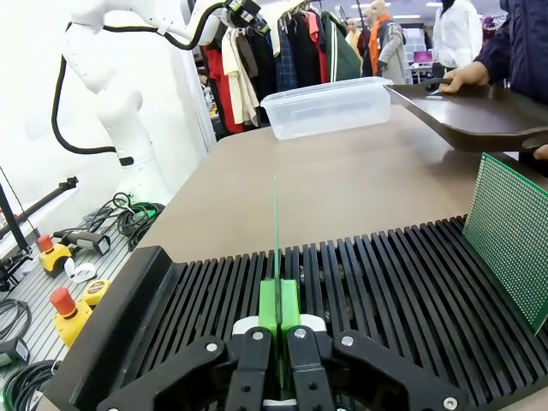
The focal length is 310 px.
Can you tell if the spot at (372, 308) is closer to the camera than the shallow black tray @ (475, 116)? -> yep
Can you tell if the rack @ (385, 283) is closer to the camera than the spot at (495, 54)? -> yep
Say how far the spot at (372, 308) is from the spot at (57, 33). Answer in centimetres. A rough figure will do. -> About 254 centimetres, straight-line.
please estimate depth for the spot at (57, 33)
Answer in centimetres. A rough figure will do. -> Looks like 157 centimetres.
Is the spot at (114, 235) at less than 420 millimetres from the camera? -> nope
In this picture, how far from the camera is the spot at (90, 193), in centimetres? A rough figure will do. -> 201 centimetres or so.
